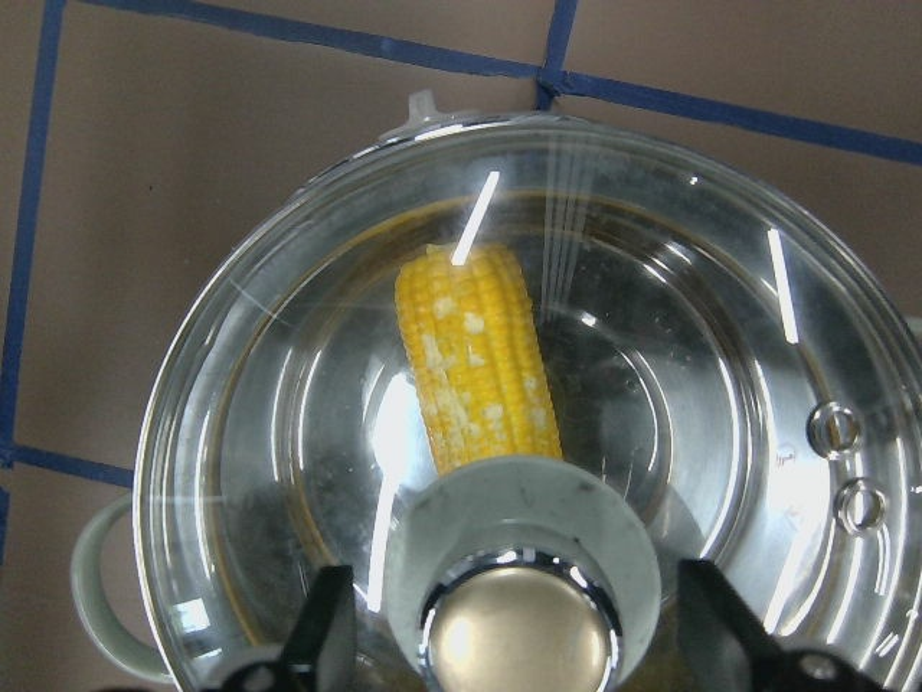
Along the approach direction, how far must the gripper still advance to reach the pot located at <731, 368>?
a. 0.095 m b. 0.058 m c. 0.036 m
a. 0.095 m
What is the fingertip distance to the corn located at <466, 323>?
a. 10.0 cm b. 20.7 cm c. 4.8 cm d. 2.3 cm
a. 10.0 cm
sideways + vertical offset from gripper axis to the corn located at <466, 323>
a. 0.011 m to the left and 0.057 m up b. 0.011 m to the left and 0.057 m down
a. 0.011 m to the left and 0.057 m up
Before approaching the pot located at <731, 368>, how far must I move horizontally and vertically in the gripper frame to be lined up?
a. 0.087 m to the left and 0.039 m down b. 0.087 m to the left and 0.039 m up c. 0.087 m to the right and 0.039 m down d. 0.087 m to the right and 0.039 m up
d. 0.087 m to the right and 0.039 m up
